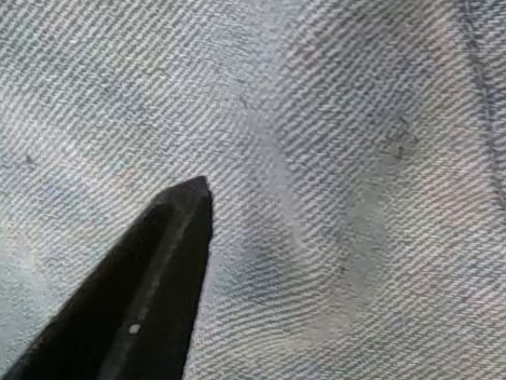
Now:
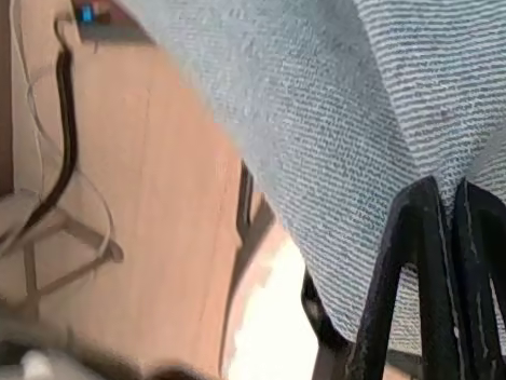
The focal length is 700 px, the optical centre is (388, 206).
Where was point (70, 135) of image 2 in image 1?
out of view
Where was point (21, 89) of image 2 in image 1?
out of view
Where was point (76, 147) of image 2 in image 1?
out of view
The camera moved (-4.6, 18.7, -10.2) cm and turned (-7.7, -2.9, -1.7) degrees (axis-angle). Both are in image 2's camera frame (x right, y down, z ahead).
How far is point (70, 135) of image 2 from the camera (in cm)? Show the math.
Same point in image 1: out of view, so can't triangulate
Depth by eye ≈ 148.3 cm
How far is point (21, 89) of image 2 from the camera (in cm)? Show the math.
Same point in image 1: out of view, so can't triangulate
Depth by eye ≈ 150.3 cm
